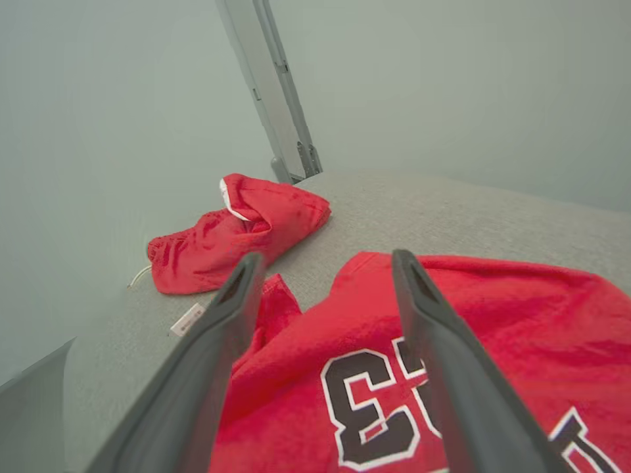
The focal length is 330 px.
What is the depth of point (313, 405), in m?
0.194
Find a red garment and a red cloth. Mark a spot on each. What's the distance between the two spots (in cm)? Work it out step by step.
Red garment: at (627, 391), depth: about 15.7 cm
Red cloth: at (218, 247), depth: about 34.5 cm
Offset across the image: about 26.8 cm
Depth offset = 34.5 - 15.7 = 18.8 cm
Distance = sqrt(offset across the image^2 + depth offset^2) = sqrt(26.8^2 + 18.8^2) = 32.7 cm
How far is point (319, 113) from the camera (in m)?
1.003
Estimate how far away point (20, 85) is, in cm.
67.5
